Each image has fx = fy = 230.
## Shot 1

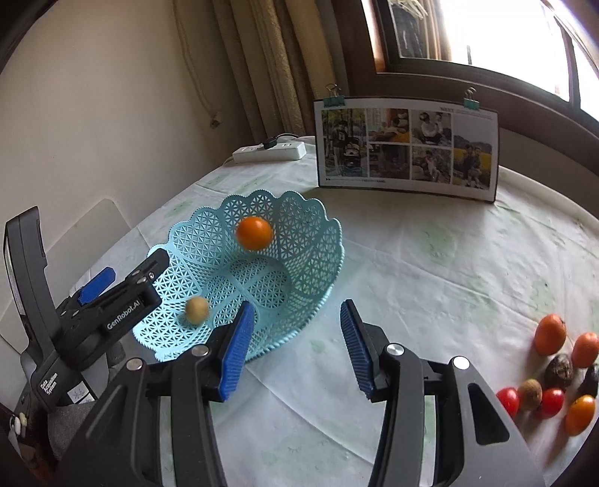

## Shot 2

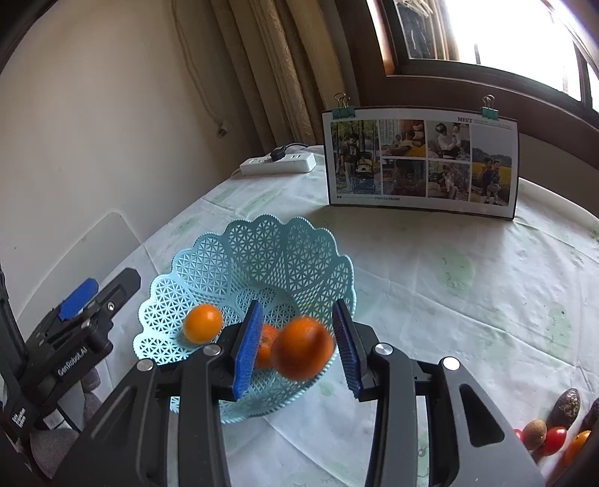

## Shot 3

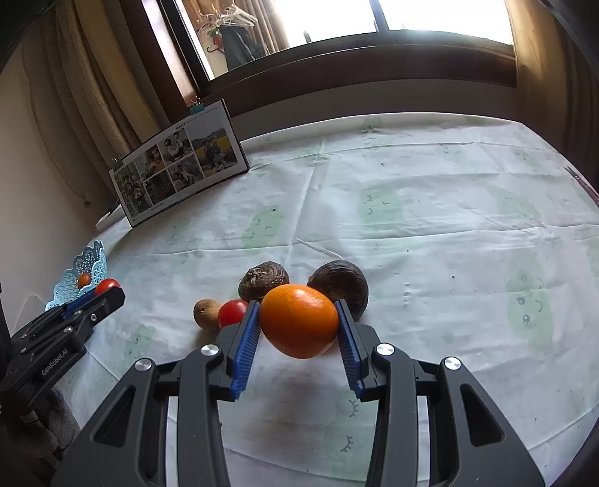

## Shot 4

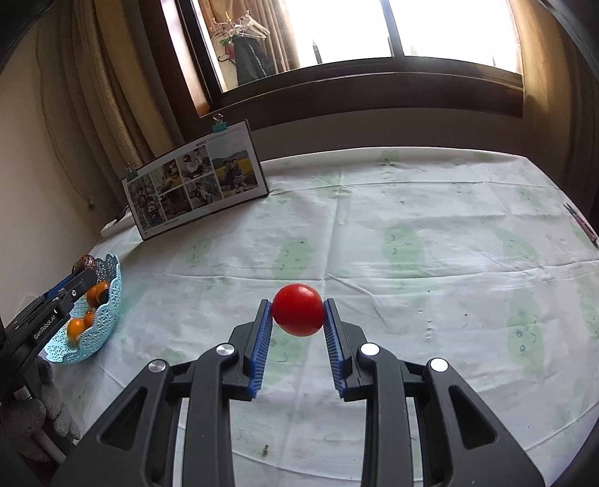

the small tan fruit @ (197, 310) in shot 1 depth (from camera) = 19.9cm
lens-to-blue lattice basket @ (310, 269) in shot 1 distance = 22.0cm
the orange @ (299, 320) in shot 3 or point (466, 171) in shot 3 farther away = point (466, 171) in shot 3
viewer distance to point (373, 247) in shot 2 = 26.0cm
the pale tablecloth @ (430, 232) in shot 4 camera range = 23.1cm
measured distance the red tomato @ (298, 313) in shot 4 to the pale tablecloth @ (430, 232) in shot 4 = 20.1cm
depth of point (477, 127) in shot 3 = 27.4cm
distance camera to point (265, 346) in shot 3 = 14.7cm
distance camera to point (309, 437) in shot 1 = 12.2cm
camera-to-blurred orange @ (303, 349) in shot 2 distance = 10.5cm
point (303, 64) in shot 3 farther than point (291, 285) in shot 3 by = 40.7cm
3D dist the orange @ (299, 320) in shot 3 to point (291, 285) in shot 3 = 1.9cm
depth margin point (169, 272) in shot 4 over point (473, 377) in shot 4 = 19.0cm
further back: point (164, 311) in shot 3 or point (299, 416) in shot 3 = point (164, 311) in shot 3
